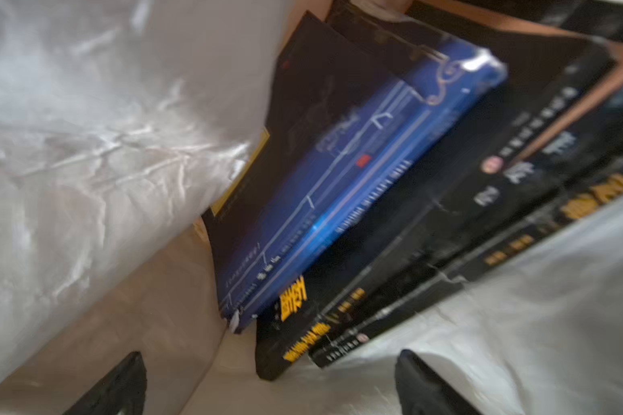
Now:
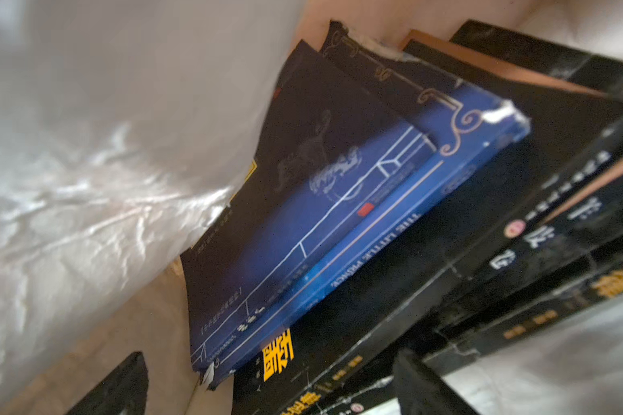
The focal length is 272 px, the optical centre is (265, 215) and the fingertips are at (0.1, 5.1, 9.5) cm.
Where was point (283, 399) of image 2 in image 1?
[297, 330]
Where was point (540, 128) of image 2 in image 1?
[519, 72]
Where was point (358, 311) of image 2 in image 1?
[360, 251]
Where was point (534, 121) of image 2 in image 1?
[511, 66]
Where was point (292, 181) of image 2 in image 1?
[300, 144]
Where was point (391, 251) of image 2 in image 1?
[389, 196]
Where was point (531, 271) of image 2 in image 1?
[512, 204]
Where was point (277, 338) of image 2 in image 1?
[291, 285]
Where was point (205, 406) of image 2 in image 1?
[232, 346]
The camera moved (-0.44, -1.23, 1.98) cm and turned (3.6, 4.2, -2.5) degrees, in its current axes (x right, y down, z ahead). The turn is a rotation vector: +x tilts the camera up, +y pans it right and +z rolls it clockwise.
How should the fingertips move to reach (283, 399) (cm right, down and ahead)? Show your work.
In image 1: (297, 330)
Lens distortion: small
Without the rotation = (297, 330) rotated by (-3.6, -4.2, 2.5) degrees = (272, 351)
Disparity in y = 351 - 399 = -48 px
Pixels from centre = 351 - 215 = 136 px
Depth = (focal length * move down - pixels from centre * move ahead) / disparity = (272 * (-1.23) - 136 * 1.98) / (-48) = (-334.56 - 269.28) / (-48) = -603.84 / (-48) = 12.6 cm
Right of the camera ≈ 0.8 cm
Down from the camera ≈ 8.0 cm
From the fingertips = (right, down, depth) - fingertips = (0.8, 8.0, 12.6) - (0.1, 5.1, 9.5) = (0.7, 2.9, 3.1) cm
Would closing now pinch that exact spot? no
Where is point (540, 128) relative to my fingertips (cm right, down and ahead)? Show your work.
In image 1: (519, 72)
Lens distortion: small
Without the rotation = (519, 72) rotated by (-3.6, -4.2, 2.5) degrees = (483, 111)
Disparity in x = 483 - 540 = -57 px
Pixels from centre = 483 - 265 = 218 px
Depth = (focal length * move right - pixels from centre * move ahead) / disparity = (272 * (-0.44) - 218 * 1.98) / (-57) = (-119.68 - 431.64) / (-57) = -551.32 / (-57) = 9.7 cm
Right of the camera ≈ 9.8 cm
Down from the camera ≈ -2.9 cm
From the fingertips = (right, down, depth) - fingertips = (9.8, -2.9, 9.7) - (0.1, 5.1, 9.5) = (9.7, -8.0, 0.2) cm
Would closing now pinch that exact spot? no
